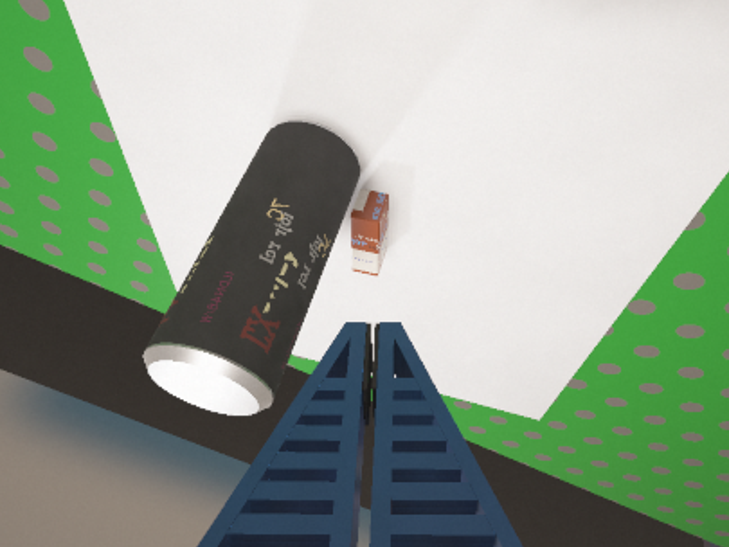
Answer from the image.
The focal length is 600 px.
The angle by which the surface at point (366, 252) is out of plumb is 90°.
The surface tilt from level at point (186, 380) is 0°.
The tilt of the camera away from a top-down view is 58°.
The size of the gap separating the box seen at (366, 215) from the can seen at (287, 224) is 0.2 inches.
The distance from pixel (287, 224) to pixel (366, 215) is 2.6 inches.
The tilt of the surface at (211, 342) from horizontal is 89°.
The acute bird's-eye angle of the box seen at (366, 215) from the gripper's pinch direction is 87°.
